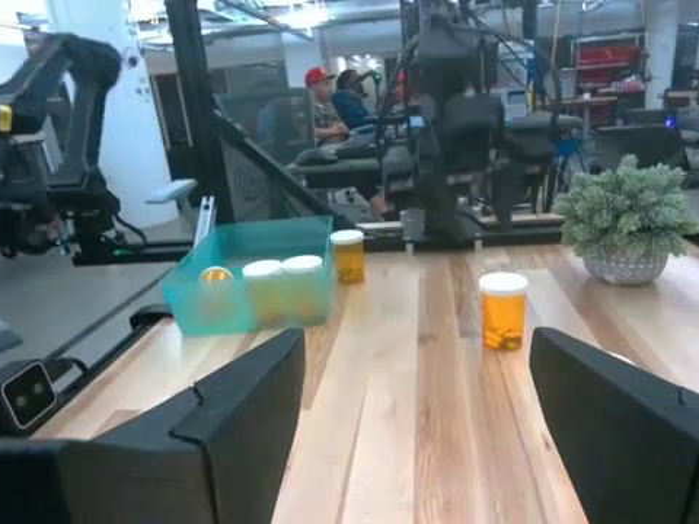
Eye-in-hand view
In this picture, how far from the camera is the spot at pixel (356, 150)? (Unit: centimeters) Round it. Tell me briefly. Around 140 cm.
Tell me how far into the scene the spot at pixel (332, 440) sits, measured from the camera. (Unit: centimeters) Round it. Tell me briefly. Looks like 36 cm.
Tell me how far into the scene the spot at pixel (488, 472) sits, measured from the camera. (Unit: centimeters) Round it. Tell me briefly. That's 31 cm.
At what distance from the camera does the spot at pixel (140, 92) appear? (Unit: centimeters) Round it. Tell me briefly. It's roughly 340 cm from the lens.
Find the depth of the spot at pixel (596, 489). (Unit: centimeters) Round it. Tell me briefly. It's roughly 8 cm from the lens.
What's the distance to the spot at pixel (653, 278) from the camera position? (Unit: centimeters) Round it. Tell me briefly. 54 cm from the camera.
